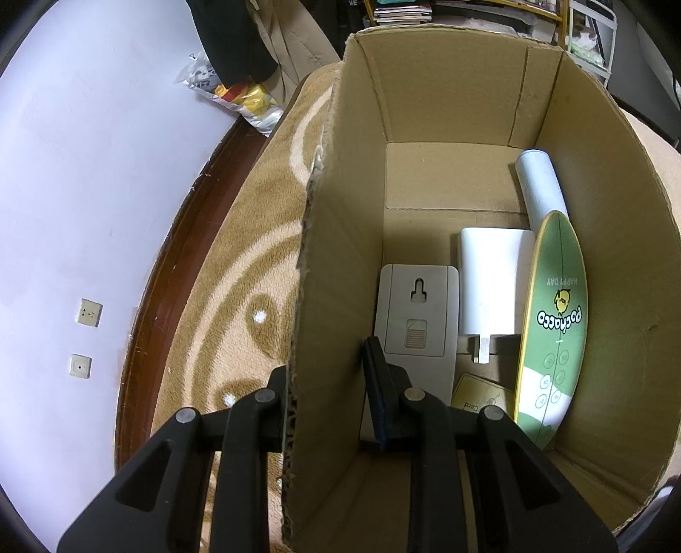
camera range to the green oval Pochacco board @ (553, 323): 3.9 inches
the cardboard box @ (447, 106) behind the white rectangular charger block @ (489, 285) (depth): 1.0 inches
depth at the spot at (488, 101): 5.3 inches
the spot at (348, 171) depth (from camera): 4.1 inches
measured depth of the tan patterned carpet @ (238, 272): 9.0 inches
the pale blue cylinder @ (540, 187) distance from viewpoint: 5.0 inches
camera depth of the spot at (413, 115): 6.6 inches
